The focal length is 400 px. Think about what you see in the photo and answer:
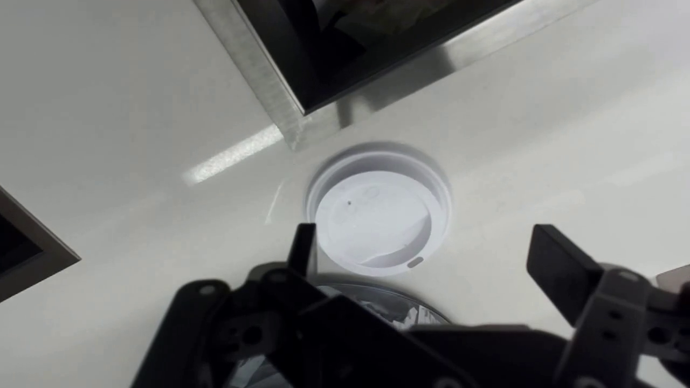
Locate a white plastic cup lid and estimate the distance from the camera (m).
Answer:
(378, 221), 0.251 m

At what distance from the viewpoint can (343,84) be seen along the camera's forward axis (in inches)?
8.54

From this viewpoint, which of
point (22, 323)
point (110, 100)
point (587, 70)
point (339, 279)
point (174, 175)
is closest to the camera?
point (587, 70)

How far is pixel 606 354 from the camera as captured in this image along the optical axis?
0.252 ft

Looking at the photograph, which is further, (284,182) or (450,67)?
(284,182)

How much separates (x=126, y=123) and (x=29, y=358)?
269 mm

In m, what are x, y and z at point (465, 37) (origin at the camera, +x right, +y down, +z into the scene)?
(0.057, -0.076, 0.192)

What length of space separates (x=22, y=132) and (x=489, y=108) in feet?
0.881

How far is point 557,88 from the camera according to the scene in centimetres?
20.3

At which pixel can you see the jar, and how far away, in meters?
(378, 299), 0.262 meters

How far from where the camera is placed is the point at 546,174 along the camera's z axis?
228 millimetres

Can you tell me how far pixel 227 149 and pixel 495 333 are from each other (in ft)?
0.599

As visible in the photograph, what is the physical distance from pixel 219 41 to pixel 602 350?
0.200 m

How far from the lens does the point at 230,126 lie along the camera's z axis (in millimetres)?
224

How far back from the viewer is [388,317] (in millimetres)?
252

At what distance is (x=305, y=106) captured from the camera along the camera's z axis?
215 millimetres

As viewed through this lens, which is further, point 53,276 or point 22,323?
point 22,323

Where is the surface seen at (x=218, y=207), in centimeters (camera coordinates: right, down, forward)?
(-8.3, 0.8, 25.3)

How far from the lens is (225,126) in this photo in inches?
8.82
